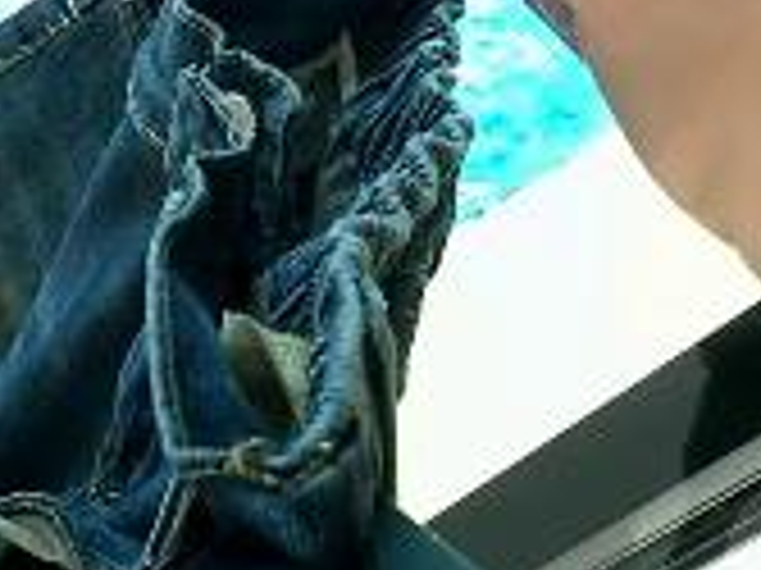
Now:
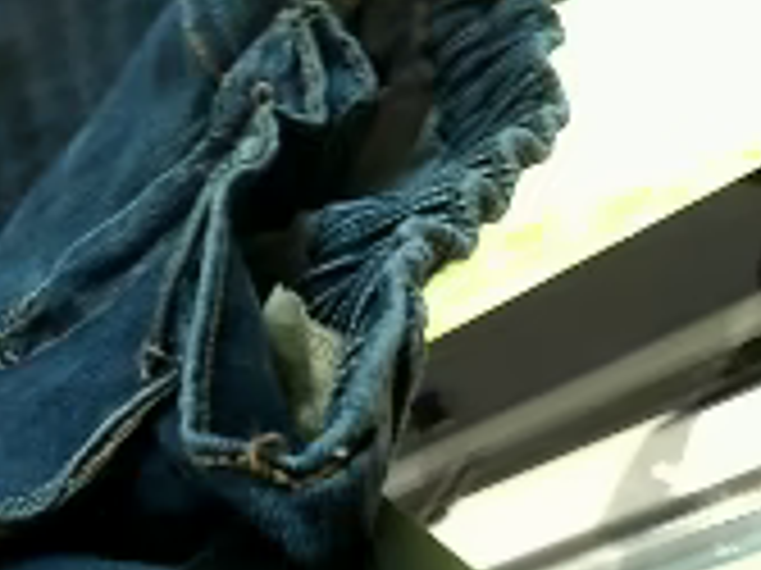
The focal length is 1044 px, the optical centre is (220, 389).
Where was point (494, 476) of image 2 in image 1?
out of view
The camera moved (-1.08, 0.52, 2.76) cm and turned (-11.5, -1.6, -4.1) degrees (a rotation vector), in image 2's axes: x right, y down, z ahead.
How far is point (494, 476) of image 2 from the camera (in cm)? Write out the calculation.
In image 1: out of view, so can't triangulate
Estimated depth ~ 42.5 cm
